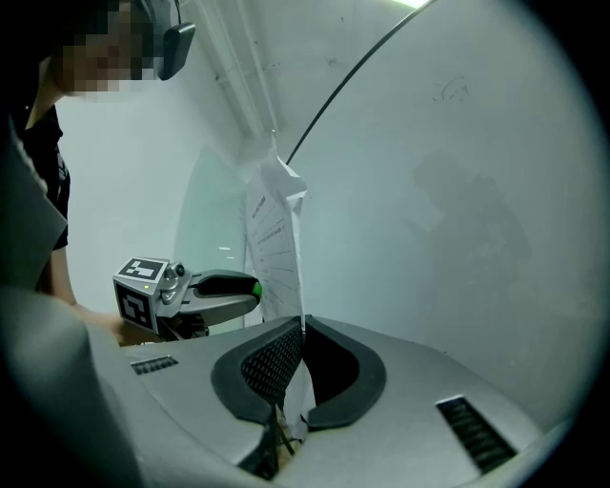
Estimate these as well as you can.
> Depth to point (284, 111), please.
173.0 cm.
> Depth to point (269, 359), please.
6.7 cm.
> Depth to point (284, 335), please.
8.2 cm.
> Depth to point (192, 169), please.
106.7 cm.
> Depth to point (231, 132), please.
168.3 cm.
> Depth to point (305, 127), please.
195.9 cm.
